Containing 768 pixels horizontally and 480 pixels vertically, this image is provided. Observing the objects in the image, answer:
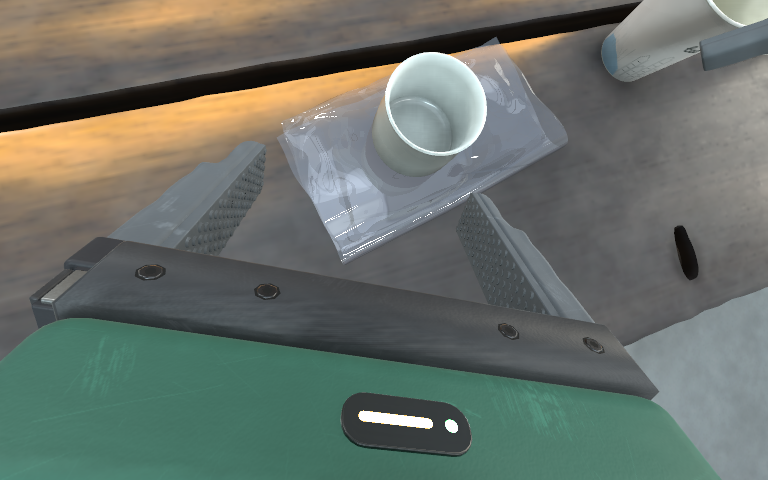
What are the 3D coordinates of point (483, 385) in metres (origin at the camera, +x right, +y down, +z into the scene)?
(0.017, 0.025, 0.060)

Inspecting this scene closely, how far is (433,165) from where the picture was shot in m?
0.306

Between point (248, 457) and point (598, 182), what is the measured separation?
0.439 metres

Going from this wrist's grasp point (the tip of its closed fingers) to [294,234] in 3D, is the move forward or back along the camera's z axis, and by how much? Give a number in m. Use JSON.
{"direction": "forward", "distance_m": 0.144}

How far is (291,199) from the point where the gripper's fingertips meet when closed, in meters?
0.165

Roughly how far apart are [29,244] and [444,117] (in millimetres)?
377

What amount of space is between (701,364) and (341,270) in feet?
5.266

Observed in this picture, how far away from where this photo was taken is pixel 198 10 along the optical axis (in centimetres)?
32.5

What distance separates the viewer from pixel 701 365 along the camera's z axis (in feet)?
4.265

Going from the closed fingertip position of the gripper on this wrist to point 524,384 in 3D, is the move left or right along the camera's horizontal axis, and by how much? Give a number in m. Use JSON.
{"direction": "right", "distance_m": 0.033}

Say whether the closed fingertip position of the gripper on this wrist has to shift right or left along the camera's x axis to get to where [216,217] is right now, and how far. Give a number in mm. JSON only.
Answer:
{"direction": "left", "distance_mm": 46}

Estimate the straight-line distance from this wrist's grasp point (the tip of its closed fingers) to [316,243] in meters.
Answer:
0.160

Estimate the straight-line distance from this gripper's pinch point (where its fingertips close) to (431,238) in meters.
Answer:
0.178

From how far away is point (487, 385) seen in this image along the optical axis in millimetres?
60

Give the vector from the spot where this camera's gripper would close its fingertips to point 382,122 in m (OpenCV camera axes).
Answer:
(0.007, -0.071, 0.108)

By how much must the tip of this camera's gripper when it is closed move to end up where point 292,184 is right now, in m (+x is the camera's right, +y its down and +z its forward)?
(-0.077, -0.026, 0.146)

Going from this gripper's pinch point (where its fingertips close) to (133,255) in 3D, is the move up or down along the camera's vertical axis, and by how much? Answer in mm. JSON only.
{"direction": "down", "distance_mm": 29}

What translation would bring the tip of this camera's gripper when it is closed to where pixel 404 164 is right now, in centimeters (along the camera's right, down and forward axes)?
(2.6, -4.1, 12.7)

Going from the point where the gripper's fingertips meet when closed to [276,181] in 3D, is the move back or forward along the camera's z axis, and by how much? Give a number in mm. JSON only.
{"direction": "forward", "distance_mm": 144}

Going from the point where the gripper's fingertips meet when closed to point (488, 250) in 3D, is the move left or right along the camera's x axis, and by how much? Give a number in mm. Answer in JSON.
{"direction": "right", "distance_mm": 53}
